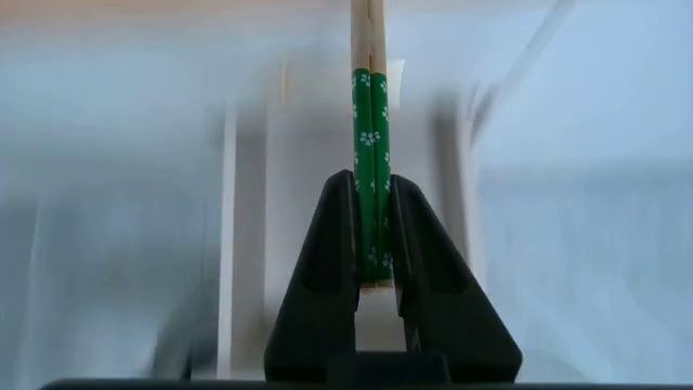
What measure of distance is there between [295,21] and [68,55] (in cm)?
20.5

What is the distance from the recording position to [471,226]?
0.447m

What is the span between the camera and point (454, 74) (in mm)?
391

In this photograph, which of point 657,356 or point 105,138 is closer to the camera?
point 105,138

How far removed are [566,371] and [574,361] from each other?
0.029 meters

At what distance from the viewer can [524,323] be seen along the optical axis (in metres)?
0.835

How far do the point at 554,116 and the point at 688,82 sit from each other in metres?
0.145

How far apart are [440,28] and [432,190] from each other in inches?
12.49

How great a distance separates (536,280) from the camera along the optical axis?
84.2 centimetres

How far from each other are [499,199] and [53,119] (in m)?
0.882

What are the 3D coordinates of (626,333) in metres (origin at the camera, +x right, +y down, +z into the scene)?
(0.643, 0.319, 0.799)

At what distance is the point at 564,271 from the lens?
837 millimetres

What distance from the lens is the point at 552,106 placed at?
1.619 feet

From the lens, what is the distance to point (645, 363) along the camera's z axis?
31.10 inches

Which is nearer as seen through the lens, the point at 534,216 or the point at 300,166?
the point at 300,166

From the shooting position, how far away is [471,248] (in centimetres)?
44.1

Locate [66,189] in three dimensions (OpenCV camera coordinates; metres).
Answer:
(-0.703, -0.011, 0.888)

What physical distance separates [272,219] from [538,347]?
27.43 inches

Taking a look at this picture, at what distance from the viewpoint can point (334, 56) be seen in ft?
1.144

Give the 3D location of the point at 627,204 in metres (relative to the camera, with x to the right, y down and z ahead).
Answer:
(0.685, 0.026, 0.848)

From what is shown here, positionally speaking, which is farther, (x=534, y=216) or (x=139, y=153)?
(x=534, y=216)
